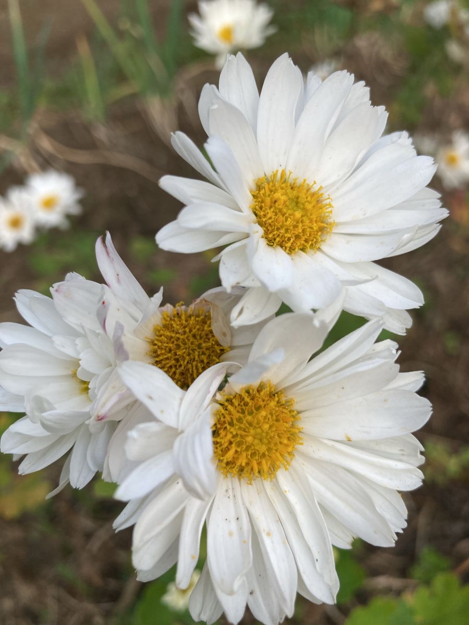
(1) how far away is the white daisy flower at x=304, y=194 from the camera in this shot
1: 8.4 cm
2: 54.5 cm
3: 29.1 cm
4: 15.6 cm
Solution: 4
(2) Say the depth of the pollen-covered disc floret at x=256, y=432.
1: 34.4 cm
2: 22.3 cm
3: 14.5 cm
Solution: 3
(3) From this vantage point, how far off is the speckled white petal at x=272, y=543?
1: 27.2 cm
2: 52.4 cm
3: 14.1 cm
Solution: 3
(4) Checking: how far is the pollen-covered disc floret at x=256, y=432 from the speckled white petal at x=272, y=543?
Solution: 2.1 cm
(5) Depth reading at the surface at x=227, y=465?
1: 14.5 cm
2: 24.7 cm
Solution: 1
